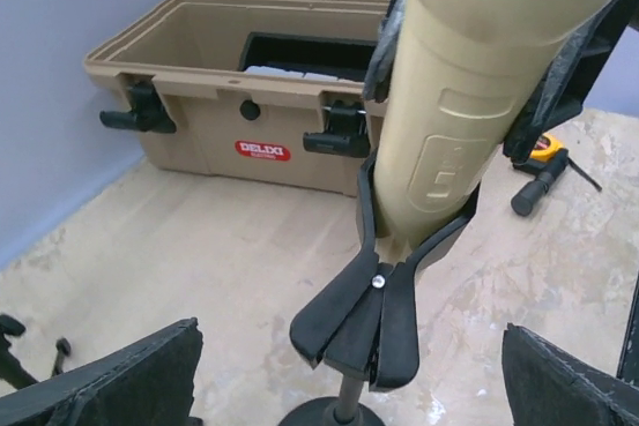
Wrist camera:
How far do the arm's fingertips sit from the tan shaft seen at (488, 24) (centimeters)? Number only.
=> 9.2
